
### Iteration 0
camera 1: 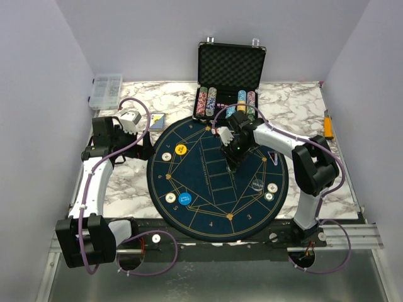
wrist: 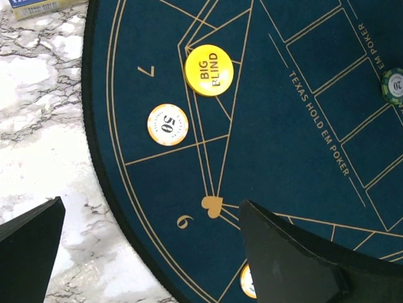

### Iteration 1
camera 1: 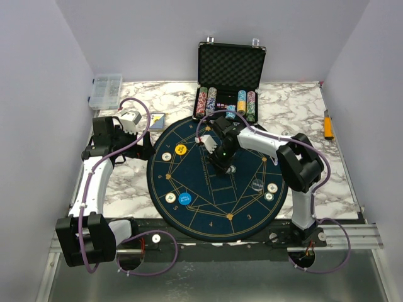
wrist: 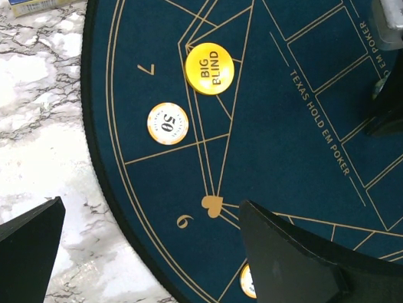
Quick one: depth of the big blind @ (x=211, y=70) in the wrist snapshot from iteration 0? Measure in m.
0.295 metres
